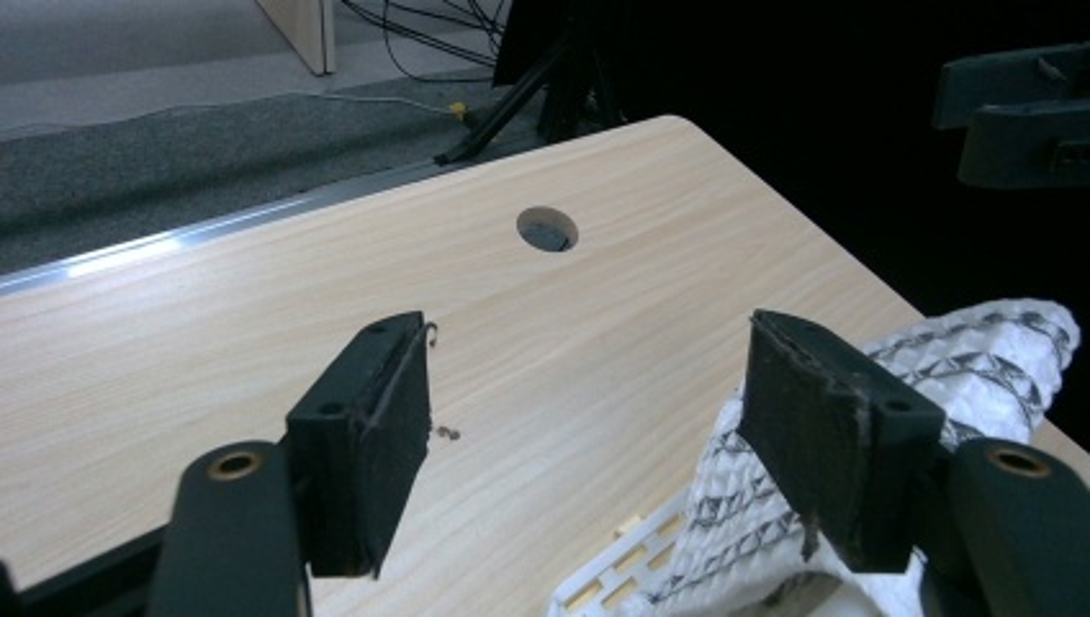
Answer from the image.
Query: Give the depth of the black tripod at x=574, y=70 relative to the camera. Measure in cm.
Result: Roughly 135.4 cm from the viewpoint.
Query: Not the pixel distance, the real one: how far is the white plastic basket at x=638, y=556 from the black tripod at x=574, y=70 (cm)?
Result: My estimate is 128.4 cm.
